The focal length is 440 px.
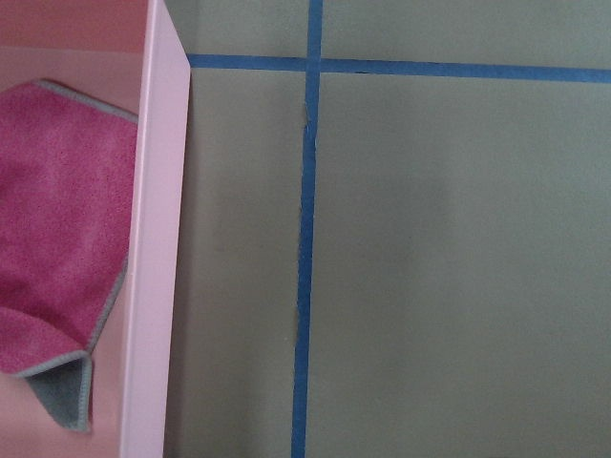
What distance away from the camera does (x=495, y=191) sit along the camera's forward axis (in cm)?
32.8

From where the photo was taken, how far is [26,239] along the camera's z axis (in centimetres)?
31.9

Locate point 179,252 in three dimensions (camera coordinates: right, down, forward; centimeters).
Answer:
(-9.4, 1.8, 32.5)

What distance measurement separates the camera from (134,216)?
0.723 ft

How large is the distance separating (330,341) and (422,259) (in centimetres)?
9.0

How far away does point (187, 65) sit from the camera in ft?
1.031

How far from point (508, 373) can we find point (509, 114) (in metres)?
0.191

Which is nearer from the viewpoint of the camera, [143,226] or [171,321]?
[143,226]

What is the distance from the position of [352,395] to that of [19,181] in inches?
11.33

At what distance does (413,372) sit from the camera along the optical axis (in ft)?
1.059

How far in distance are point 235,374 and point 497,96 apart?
0.928 ft

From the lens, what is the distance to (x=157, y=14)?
0.228 m

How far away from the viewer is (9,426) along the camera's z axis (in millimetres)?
319

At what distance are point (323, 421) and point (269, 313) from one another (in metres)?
0.087

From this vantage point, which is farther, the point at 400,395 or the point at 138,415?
the point at 400,395

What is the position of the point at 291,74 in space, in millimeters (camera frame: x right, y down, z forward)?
(-11, -114, 329)

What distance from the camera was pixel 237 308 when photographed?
0.324 metres

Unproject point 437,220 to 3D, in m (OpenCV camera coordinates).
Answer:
(0.097, -0.005, 0.327)

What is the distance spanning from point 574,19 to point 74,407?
0.465 metres

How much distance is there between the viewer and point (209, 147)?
327 millimetres

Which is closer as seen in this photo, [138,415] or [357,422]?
[138,415]
